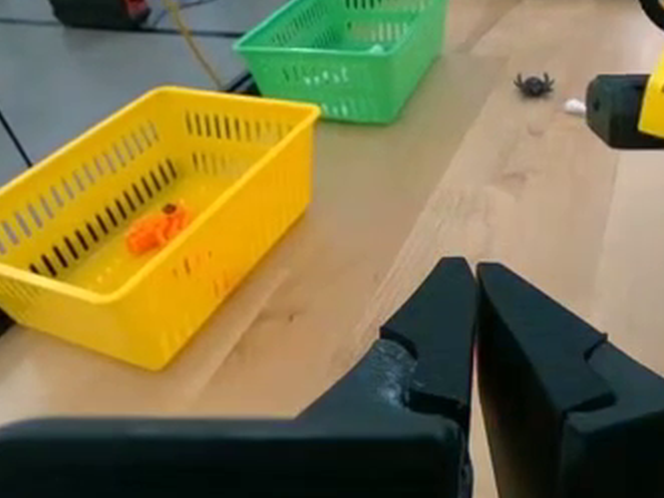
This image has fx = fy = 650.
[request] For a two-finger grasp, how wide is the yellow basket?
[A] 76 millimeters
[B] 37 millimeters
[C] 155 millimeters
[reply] C
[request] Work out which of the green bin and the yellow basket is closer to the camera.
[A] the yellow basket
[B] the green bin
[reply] A
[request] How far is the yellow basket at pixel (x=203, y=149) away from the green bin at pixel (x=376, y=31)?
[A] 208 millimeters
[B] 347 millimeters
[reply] A
